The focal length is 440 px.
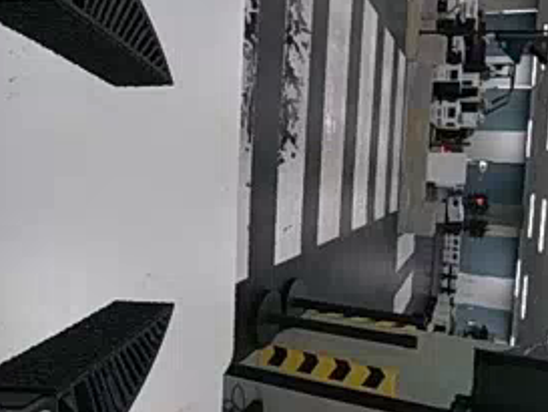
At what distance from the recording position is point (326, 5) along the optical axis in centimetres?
310.2

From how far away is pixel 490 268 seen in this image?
1252.6cm

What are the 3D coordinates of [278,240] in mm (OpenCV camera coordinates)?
(34, 209, 2720)

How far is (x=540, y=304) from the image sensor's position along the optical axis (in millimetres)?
8791

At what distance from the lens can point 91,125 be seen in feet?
1.58

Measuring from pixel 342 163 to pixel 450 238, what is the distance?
10573mm

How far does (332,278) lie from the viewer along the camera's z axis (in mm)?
3752

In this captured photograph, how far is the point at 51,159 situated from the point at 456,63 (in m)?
9.23

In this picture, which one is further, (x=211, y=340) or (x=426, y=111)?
(x=426, y=111)

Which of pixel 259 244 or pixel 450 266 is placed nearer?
pixel 259 244

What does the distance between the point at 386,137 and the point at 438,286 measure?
31.112 ft

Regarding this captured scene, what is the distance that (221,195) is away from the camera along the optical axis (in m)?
0.71

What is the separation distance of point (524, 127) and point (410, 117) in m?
6.93

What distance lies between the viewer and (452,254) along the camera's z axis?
13.01m

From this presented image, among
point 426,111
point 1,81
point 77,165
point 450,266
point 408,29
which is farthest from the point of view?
point 450,266

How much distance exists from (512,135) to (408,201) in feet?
23.30

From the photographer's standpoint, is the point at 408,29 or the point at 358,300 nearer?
the point at 358,300

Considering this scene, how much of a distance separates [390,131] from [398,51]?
109.0cm

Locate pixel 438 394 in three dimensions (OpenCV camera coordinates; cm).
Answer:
(84.4, 96.8, 216.9)

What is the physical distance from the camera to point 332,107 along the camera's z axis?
133.13 inches

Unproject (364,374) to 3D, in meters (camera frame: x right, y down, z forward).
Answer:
(0.490, 0.906, 2.326)

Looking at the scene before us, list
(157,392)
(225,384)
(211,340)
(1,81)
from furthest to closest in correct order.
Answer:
(225,384) → (211,340) → (157,392) → (1,81)

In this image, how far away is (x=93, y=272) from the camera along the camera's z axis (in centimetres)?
50.2
